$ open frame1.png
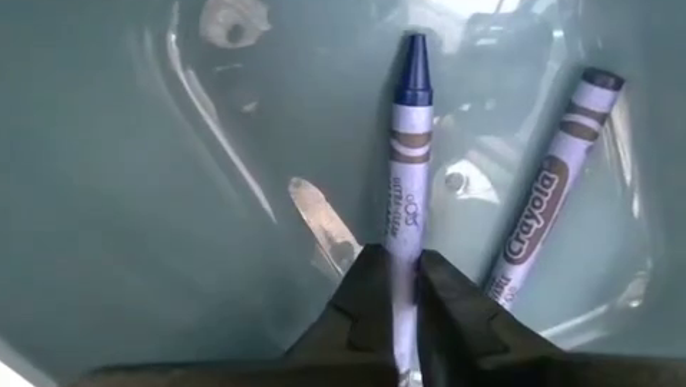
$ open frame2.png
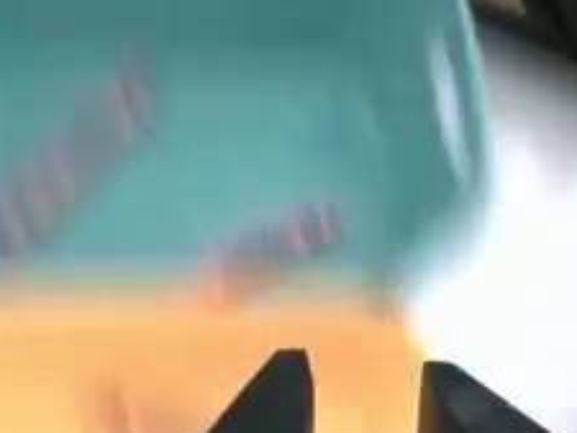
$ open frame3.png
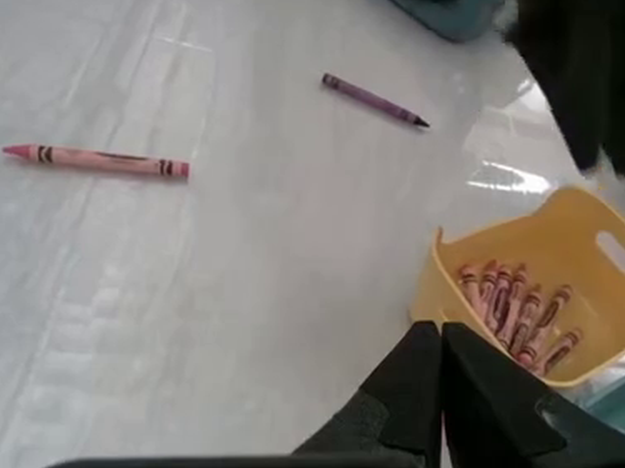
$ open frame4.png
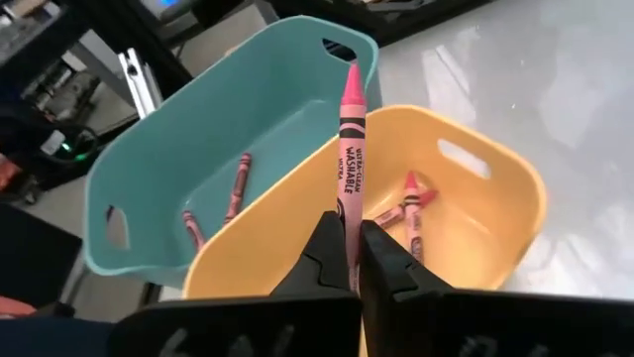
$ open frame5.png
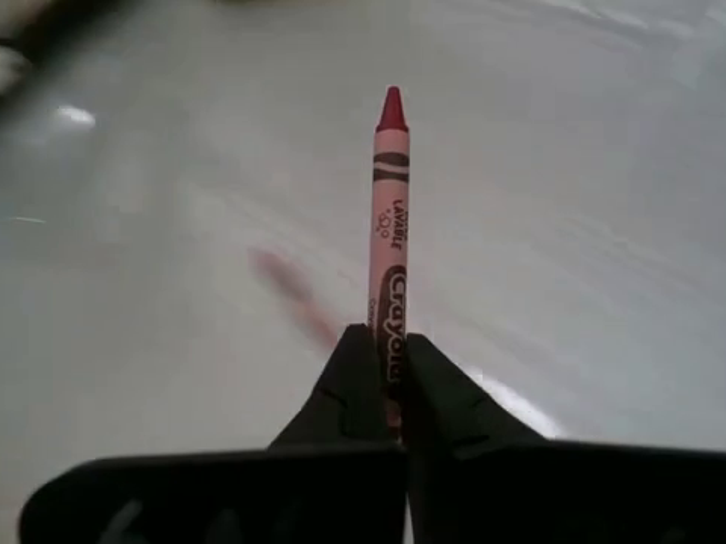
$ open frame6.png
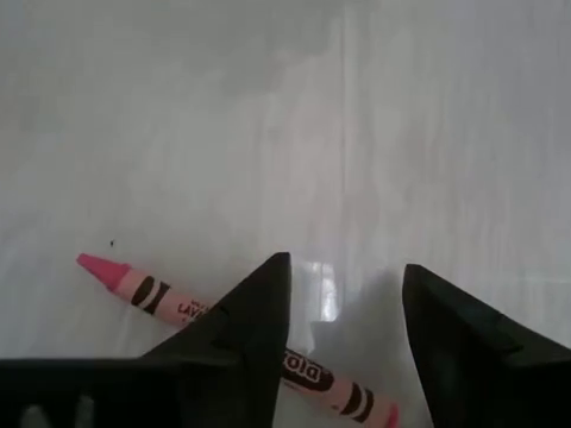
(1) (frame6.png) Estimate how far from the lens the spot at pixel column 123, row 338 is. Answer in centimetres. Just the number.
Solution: 10.3
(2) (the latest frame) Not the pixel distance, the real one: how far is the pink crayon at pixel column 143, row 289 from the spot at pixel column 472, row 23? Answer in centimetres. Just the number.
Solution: 15.3
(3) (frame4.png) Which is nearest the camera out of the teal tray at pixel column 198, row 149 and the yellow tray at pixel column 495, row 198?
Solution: yellow tray
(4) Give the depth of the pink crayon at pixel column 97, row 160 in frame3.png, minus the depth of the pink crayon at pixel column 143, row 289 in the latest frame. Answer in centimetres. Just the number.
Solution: 21.3
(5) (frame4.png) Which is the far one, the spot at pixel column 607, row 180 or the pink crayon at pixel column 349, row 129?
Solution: spot at pixel column 607, row 180
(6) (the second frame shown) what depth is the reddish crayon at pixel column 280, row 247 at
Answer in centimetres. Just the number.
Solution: 29.2
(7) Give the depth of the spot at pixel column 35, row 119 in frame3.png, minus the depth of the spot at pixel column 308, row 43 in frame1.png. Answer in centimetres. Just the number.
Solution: 23.7
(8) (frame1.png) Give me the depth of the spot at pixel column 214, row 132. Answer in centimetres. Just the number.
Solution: 9.3
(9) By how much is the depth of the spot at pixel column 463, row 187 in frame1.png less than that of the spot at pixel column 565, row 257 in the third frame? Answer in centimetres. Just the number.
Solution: 24.4
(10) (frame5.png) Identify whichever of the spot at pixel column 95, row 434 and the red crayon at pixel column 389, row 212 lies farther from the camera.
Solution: spot at pixel column 95, row 434
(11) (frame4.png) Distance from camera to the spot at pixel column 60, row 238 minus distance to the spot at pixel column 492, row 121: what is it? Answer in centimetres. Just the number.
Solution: 133.5
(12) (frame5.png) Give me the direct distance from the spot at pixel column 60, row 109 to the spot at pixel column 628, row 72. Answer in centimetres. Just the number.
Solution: 40.4
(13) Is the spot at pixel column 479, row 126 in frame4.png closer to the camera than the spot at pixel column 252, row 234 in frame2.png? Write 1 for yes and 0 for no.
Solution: 1
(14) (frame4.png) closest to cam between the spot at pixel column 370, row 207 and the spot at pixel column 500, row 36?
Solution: spot at pixel column 370, row 207
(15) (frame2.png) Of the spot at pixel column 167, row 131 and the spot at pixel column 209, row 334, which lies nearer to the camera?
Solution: spot at pixel column 209, row 334
